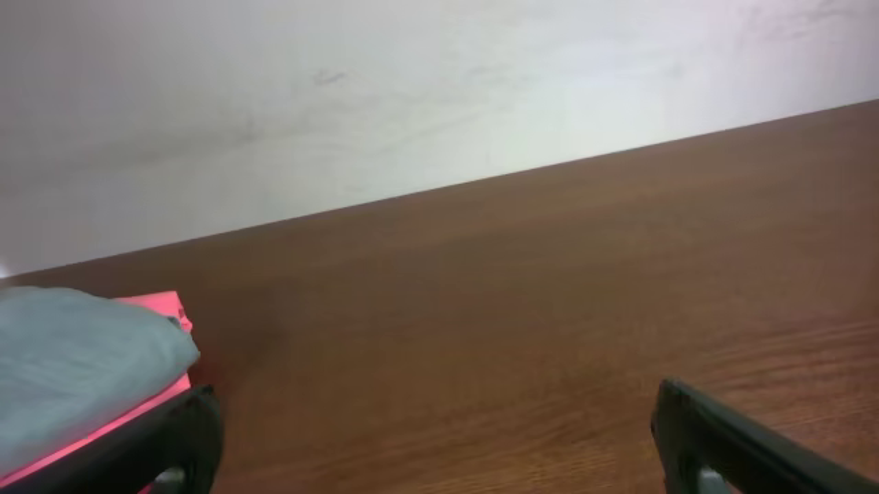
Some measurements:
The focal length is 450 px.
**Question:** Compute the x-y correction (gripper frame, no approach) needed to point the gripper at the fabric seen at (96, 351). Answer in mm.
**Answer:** You'd move 216 mm to the left and 109 mm down.

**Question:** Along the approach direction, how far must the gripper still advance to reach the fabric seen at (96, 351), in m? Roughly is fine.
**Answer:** Around 0.15 m forward.

